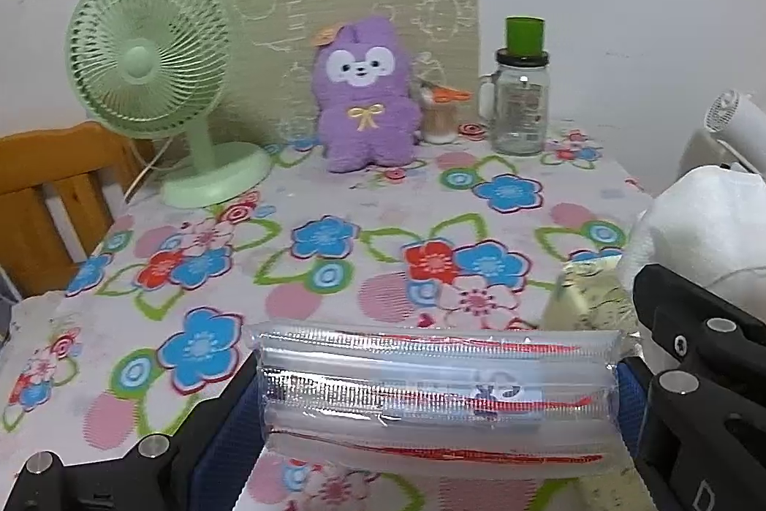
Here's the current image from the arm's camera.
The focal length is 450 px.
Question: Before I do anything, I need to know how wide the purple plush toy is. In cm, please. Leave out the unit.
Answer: 12.4

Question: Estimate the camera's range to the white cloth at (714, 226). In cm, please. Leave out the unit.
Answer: 10.7

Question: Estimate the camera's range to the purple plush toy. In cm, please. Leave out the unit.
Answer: 56.0

